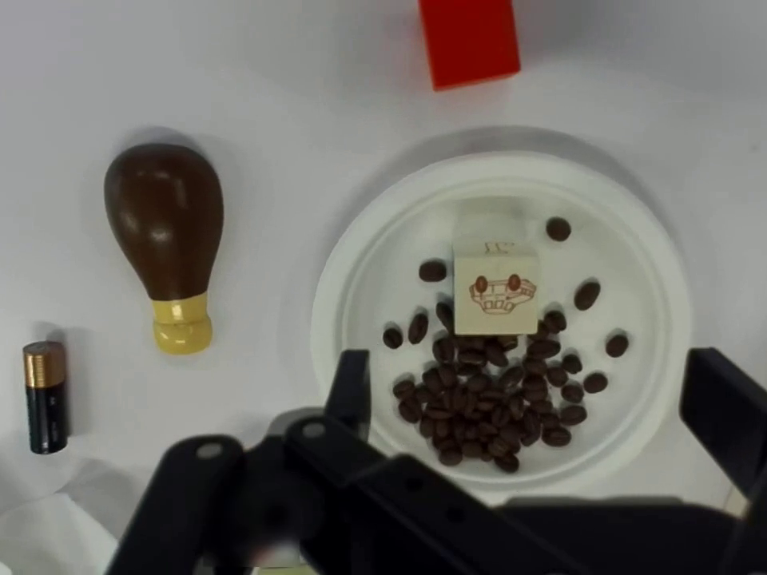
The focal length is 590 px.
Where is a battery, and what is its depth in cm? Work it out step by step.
Location: (47, 398)
Edge pixels: (43, 341), (51, 452)
Apparent span = sqrt((51 - 43)^2 + (452 - 341)^2) = 111 px
Physical span ≈ 4.9 cm
Distance = focal length * physical span / apparent span = 590 * 4.9 / 111 = 26.0 cm
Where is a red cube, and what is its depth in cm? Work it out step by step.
Location: (469, 45)
Edge pixels: (425, 46), (516, 33)
Apparent span = sqrt((516 - 425)^2 + (46 - 33)^2) = 92 px
Physical span ≈ 2.9 cm
Distance = focal length * physical span / apparent span = 590 * 2.9 / 92 = 18.6 cm
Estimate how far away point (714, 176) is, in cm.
22.3
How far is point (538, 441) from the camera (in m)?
0.251
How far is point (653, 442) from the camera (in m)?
0.257
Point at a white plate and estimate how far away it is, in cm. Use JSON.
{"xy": [340, 303], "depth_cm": 23.5}
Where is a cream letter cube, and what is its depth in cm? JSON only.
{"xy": [497, 294], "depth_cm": 20.7}
